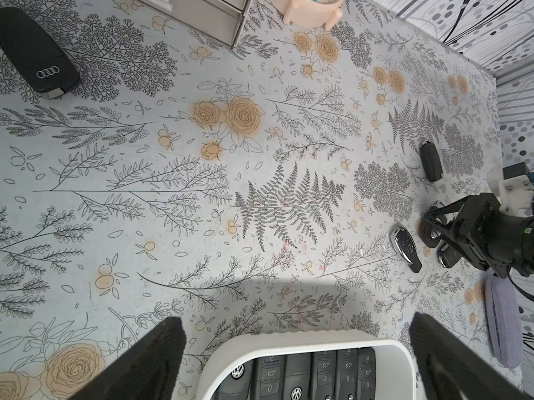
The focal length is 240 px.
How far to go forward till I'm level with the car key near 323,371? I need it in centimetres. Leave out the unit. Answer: 9.5
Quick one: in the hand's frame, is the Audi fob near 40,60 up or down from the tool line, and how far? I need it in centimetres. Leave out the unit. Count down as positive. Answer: -9.0
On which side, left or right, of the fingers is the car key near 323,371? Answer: right
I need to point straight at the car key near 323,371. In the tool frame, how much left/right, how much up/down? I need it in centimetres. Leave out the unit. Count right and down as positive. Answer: 3.5, 21.3
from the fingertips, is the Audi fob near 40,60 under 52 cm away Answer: Yes
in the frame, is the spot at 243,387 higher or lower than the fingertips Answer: Lower
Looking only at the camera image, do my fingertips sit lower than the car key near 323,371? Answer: No
